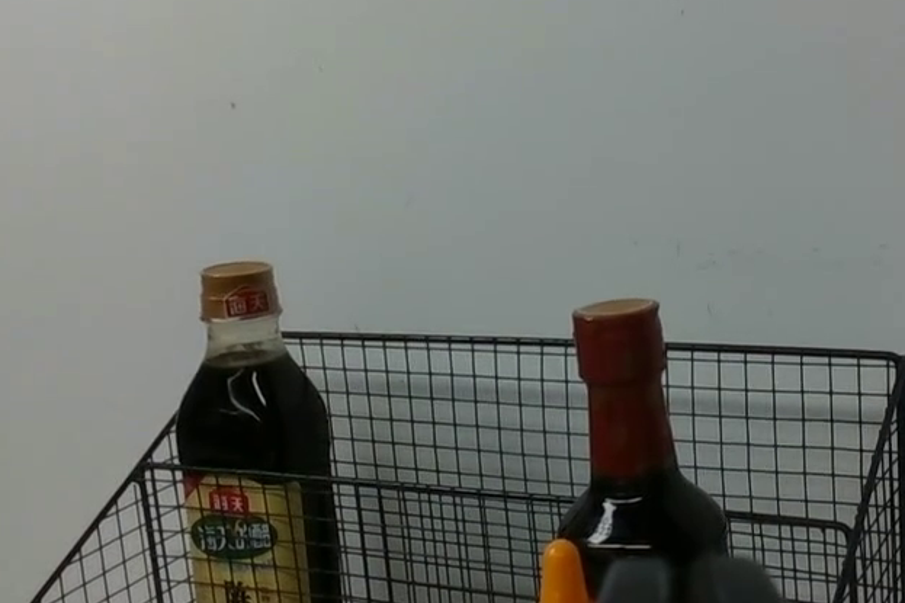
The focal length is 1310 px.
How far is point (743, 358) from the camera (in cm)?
63.3
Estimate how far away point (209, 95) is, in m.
0.71
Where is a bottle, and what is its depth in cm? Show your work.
Position in the image: (249, 417)
Edge pixels: (188, 521), (332, 505)
Size in the image = sqrt((332 - 188)^2 + (521 - 505)^2) = 145 px
True size: about 6.7 cm
Depth = focal length * true size / size in the image = 1310 * 6.7 / 145 = 60.5 cm
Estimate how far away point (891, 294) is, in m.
0.60
